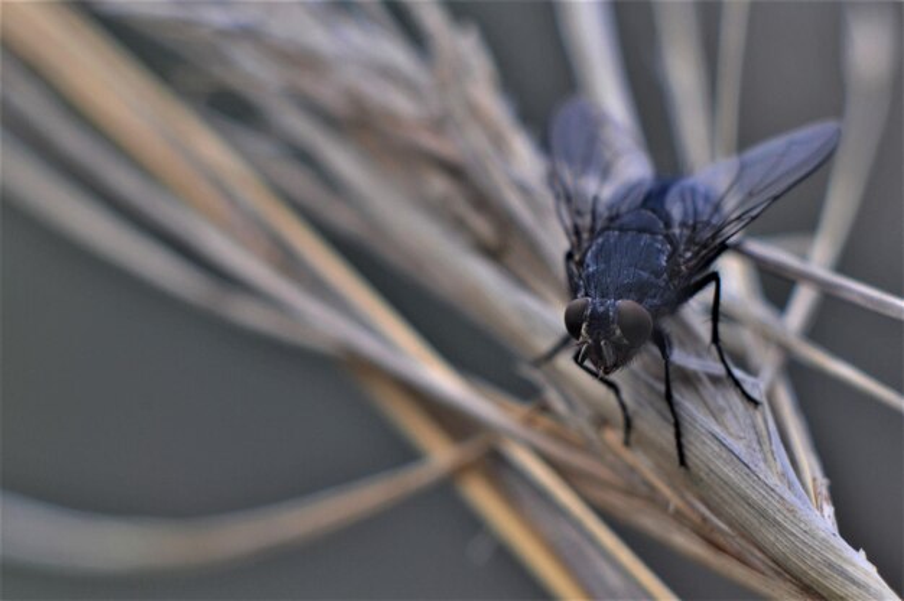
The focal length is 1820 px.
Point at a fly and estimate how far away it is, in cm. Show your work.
Position in the image: (654, 234)
Edges: (550, 356), (828, 122)
Size in pixels = √((828 − 550)² + (356 − 122)²) = 363 px
Physical size ≈ 1.4 cm
Distance = focal length × physical size / size in pixels = 1820 × 1.4 / 363 = 7.0 cm
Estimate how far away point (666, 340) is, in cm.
6.2
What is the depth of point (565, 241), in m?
0.07
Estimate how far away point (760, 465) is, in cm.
5.4
